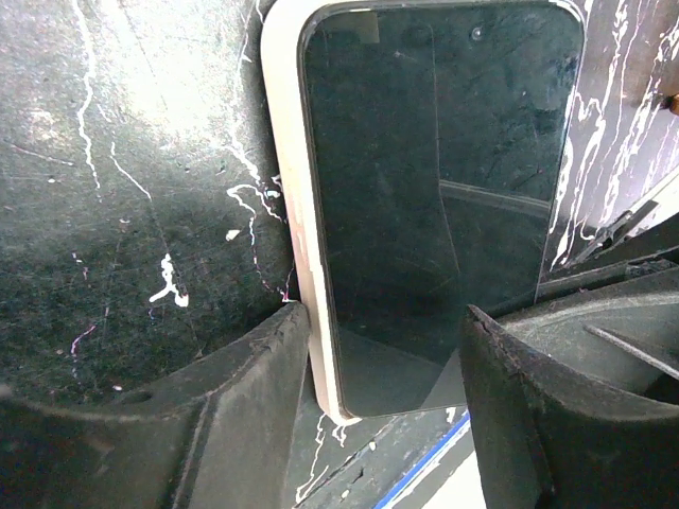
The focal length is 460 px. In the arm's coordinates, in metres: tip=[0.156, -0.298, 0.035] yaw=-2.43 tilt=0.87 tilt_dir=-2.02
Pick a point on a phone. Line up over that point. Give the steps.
Phone: at (420, 89)
Spot straight below the gripper: (381, 313)
Gap right in the picture ≈ 0.009 m
Gap up in the picture ≈ 0.070 m
Picture right, in the arm's axes = (cos(yaw), sin(yaw)) = (cos(-2.43), sin(-2.43)) = (-0.757, -0.653)
Picture up, in the arm's axes = (-sin(yaw), cos(yaw)) = (0.653, -0.757)
Move = gap right × picture right + gap up × picture up = 0.009 × (-0.757, -0.653) + 0.070 × (0.653, -0.757) = (0.039, -0.059) m
Goal = tip + move = (0.156, -0.298) + (0.039, -0.059) = (0.195, -0.357) m
Length of the move = √(0.039² + (-0.059)²) = 0.071 m
Lined up to begin with (within 0.02 m)? 0.071 ≥ 0.02, so no
